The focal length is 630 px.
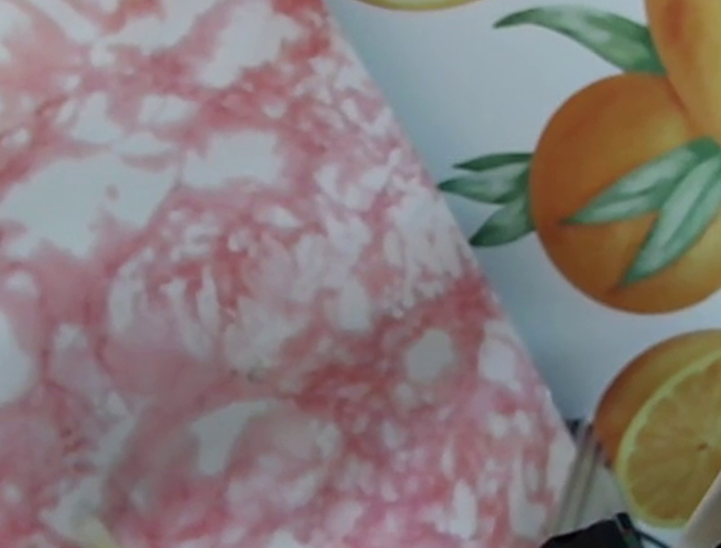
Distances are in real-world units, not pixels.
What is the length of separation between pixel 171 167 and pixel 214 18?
0.173 metres

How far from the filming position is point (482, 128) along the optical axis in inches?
26.82

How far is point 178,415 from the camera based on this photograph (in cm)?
31.7

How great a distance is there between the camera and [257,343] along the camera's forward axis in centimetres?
38.2

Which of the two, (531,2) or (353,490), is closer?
(353,490)

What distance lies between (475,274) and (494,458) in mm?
196

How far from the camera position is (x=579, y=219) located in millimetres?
664

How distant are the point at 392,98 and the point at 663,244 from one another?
35.0 cm

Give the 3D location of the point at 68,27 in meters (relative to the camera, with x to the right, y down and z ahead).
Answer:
(-0.190, -0.162, 0.355)

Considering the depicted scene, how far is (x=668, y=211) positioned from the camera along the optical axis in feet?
2.010

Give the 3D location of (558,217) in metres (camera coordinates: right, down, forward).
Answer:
(0.219, -0.063, 0.676)

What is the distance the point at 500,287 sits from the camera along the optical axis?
0.736 metres

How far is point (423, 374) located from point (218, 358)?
0.202 metres

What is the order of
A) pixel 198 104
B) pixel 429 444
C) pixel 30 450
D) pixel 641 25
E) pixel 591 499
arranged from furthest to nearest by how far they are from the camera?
1. pixel 591 499
2. pixel 641 25
3. pixel 429 444
4. pixel 198 104
5. pixel 30 450

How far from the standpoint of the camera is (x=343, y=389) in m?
0.423

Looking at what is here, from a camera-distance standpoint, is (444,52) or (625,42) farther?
(444,52)

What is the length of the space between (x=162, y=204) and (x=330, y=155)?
0.194m

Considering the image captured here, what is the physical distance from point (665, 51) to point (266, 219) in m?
0.437

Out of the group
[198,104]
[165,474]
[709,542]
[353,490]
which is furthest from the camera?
[198,104]

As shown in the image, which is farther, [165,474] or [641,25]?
[641,25]

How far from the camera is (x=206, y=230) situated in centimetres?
38.6

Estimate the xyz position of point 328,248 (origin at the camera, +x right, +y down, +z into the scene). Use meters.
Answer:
(-0.024, -0.019, 0.473)

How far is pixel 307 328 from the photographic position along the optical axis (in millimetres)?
422
